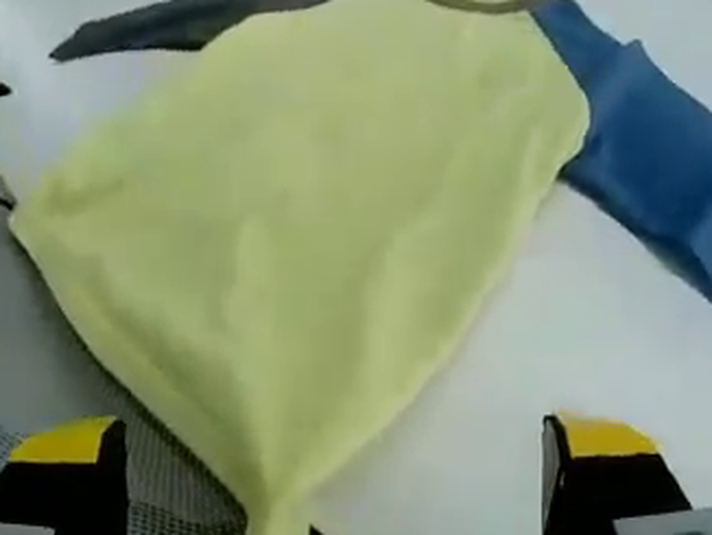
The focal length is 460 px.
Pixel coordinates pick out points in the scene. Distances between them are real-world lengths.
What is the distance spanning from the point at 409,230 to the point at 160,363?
0.145 m

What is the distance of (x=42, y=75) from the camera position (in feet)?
1.463

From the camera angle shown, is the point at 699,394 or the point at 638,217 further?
the point at 638,217

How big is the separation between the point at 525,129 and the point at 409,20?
16.0 centimetres

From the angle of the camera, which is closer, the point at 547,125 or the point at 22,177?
the point at 547,125

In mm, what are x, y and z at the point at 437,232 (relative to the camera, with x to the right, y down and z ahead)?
(41, -17, 229)

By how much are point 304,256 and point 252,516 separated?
130 mm

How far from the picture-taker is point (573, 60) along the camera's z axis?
0.941ft

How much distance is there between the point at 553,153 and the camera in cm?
23.8

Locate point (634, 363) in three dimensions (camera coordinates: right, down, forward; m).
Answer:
(0.129, 0.047, 0.185)

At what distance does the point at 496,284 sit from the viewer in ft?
0.717

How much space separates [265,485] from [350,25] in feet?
1.134

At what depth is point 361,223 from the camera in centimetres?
24.3

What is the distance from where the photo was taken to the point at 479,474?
0.579 ft

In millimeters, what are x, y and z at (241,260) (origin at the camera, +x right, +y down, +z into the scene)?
(-61, -3, 242)

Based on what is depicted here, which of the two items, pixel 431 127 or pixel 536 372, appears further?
pixel 431 127

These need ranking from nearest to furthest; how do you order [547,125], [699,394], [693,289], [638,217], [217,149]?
[699,394] → [693,289] → [638,217] → [547,125] → [217,149]

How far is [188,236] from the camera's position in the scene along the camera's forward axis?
26.0 cm

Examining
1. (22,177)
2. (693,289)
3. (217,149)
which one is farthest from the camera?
(22,177)

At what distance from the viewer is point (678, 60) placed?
277 millimetres

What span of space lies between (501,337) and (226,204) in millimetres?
173

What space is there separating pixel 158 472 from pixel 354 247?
6.00 inches

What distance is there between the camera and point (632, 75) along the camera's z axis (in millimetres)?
270
